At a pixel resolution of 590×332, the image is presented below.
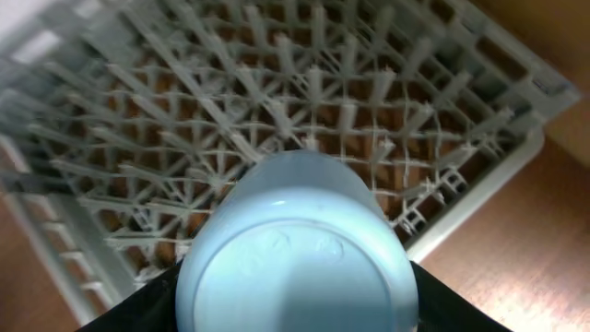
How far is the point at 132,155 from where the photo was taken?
0.39 meters

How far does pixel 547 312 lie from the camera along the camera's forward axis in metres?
0.33

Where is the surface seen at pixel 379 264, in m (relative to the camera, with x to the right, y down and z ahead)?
(0.020, 0.023, 0.068)

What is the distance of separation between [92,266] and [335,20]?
1.332 ft

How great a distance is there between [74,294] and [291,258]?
1.001 feet

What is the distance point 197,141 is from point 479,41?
13.62 inches

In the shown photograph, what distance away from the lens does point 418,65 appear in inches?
14.31

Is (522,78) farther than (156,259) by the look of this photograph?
No

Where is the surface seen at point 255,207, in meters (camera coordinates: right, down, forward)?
(-0.009, 0.010, 0.070)

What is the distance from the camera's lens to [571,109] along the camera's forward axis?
365 mm

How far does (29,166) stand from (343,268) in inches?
16.35

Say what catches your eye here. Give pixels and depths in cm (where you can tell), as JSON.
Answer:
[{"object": "pale blue cup", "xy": [300, 244], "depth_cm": 6.9}, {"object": "grey dishwasher rack", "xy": [277, 111]}]

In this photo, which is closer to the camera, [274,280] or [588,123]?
[274,280]

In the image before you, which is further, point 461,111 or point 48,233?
point 461,111

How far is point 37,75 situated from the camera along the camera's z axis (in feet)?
1.21

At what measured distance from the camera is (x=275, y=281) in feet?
0.23

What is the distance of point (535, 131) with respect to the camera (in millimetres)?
330

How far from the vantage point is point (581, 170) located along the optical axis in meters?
0.36
